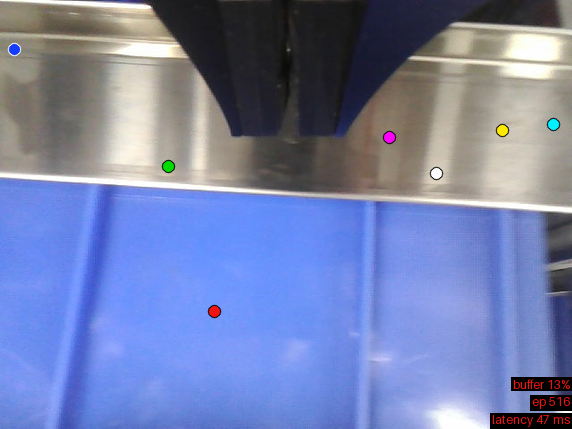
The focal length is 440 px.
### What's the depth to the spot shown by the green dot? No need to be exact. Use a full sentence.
The spot shown by the green dot appears at a camera distance of 215 millimeters.

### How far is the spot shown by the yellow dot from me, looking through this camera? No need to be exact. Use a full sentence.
The spot shown by the yellow dot lies at roughly 216 millimeters from the camera.

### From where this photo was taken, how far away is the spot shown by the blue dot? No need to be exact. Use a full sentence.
In camera coordinates, the spot shown by the blue dot has a depth of 222 millimeters.

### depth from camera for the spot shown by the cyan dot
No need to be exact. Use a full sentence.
Along the camera's viewing axis, the spot shown by the cyan dot is 215 millimeters out.

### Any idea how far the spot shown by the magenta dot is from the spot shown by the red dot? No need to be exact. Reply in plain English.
Straight-line distance, the spot shown by the magenta dot to the spot shown by the red dot: 119 millimeters.

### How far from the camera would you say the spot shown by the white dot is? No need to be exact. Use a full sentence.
The spot shown by the white dot is at a depth of 214 millimeters.

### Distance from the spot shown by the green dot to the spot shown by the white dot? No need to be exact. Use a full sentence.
The Euclidean distance from the spot shown by the white dot to the spot shown by the green dot measures 130 millimeters.

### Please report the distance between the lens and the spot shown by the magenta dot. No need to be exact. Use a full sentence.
The camera depth at the spot shown by the magenta dot is 215 millimeters.

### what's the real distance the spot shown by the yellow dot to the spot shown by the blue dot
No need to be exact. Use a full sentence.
The real-world distance between the spot shown by the yellow dot and the spot shown by the blue dot is approximately 244 millimeters.

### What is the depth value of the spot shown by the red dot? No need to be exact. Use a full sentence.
The spot shown by the red dot has a depth from the camera of 212 millimeters.

